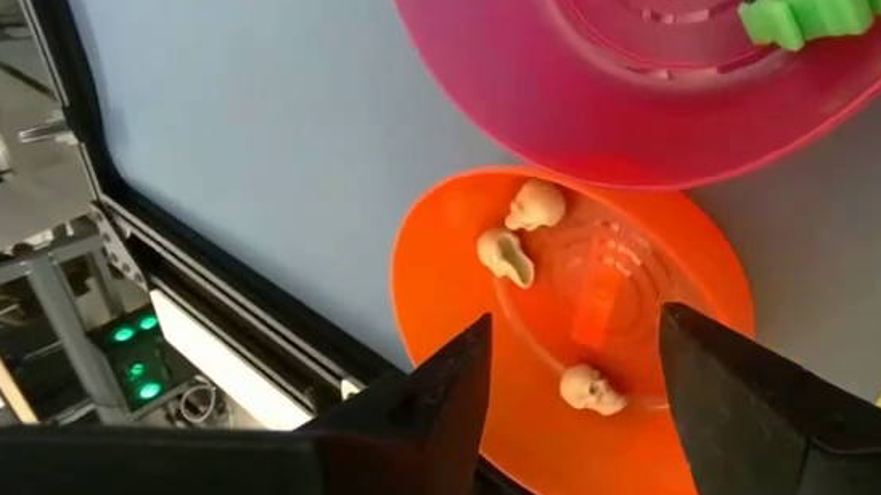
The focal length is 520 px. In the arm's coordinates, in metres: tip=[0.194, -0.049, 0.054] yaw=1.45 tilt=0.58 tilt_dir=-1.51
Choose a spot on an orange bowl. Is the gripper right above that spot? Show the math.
Orange bowl: pixel (634, 249)
Spot straight below the gripper: (665, 223)
Error right in the picture ≈ -0.009 m
Error up in the picture ≈ -0.011 m
Picture right, in the arm's axes = (cos(yaw), sin(yaw)) = (cos(1.45), sin(1.45)) = (0.121, 0.993)
Picture up, in the arm's axes = (-sin(yaw), cos(yaw)) = (-0.993, 0.121)
Move = error right × picture right + error up × picture up = -0.009 × (0.121, 0.993) + (-0.011) × (-0.993, 0.121) = (0.010, -0.010) m
New position = tip + move = (0.194, -0.049) + (0.010, -0.010) = (0.204, -0.059) m
Length of the move = √(0.010² + (-0.010)²) = 0.014 m
Lined up (within 0.02 m)? 0.014 < 0.02, so yes
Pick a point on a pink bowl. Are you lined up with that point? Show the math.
Pink bowl: pixel (613, 79)
Spot straight below the gripper: (665, 223)
Error right in the picture ≈ -0.018 m
Error up in the picture ≈ 0.041 m
Picture right, in the arm's axes = (cos(yaw), sin(yaw)) = (cos(1.45), sin(1.45)) = (0.121, 0.993)
Picture up, in the arm's axes = (-sin(yaw), cos(yaw)) = (-0.993, 0.121)
Move = error right × picture right + error up × picture up = -0.018 × (0.121, 0.993) + 0.041 × (-0.993, 0.121) = (-0.043, -0.013) m
New position = tip + move = (0.194, -0.049) + (-0.043, -0.013) = (0.151, -0.062) m
Length of the move = √((-0.043)² + (-0.013)²) = 0.045 m
Lined up (within 0.02 m)? 0.045 ≥ 0.02, so no
